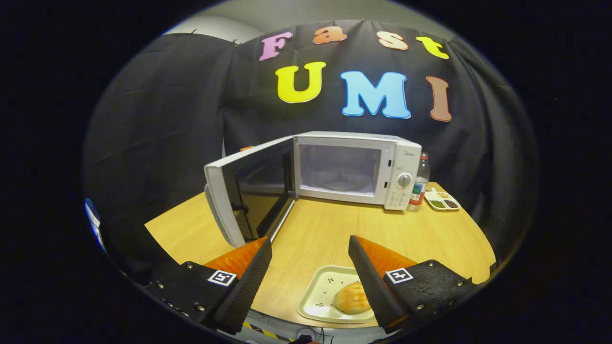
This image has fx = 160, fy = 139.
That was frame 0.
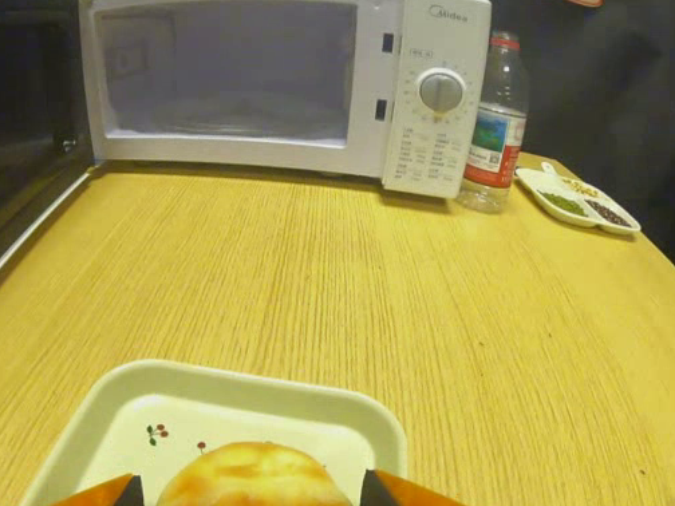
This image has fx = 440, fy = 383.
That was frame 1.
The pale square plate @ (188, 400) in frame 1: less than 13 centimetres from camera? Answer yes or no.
no
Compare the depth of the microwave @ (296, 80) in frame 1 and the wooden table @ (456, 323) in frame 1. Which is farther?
microwave
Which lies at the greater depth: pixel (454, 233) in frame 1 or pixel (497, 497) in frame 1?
pixel (454, 233) in frame 1
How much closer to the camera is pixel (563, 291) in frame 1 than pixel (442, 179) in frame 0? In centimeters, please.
29.5
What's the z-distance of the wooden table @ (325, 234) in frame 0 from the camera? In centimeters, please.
36.7
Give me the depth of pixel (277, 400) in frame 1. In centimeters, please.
19.1
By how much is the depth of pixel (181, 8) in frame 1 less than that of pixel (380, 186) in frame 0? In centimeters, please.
11.3
